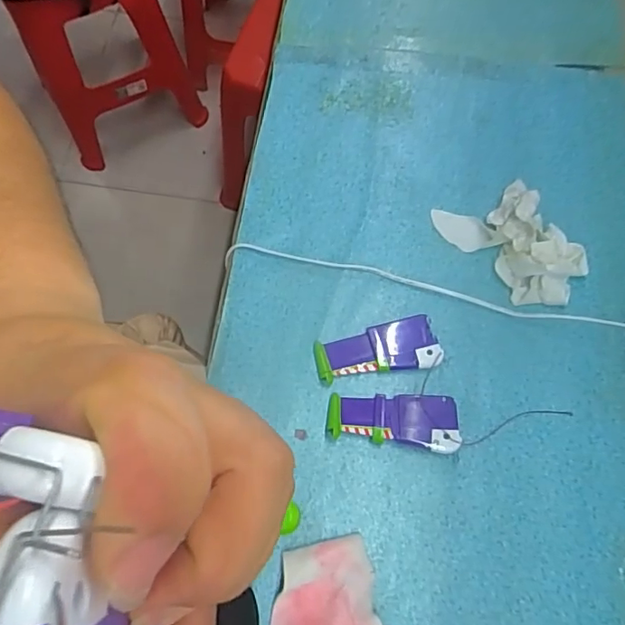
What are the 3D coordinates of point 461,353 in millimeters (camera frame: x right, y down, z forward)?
(148, 40, 526)

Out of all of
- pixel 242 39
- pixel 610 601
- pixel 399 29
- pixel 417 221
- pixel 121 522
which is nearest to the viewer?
pixel 121 522

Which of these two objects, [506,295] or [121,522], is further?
[506,295]

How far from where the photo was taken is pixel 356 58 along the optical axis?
64.0 centimetres

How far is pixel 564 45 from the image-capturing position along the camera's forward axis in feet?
2.092

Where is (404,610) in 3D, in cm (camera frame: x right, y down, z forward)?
(7.8, 25.3, 45.3)

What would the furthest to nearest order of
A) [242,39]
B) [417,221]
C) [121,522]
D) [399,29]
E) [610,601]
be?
[242,39], [399,29], [417,221], [610,601], [121,522]

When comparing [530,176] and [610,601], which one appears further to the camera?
[530,176]

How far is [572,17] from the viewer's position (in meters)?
0.651

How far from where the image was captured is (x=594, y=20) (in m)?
0.647

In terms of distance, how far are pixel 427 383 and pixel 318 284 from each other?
147 millimetres

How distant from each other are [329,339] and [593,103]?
42.1 centimetres

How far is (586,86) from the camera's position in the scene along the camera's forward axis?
62.4cm

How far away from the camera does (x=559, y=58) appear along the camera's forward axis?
635 millimetres

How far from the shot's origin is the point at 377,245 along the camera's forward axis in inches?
22.12

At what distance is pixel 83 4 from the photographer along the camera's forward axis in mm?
1067

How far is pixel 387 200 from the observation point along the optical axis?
22.96 inches

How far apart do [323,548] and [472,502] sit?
0.140 metres

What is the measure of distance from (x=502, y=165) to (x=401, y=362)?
10.06 inches

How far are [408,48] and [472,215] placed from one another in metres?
0.238

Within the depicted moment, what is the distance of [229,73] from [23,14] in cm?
43.6

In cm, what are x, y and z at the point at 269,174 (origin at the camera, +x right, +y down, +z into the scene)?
(-4.8, -15.5, 59.3)
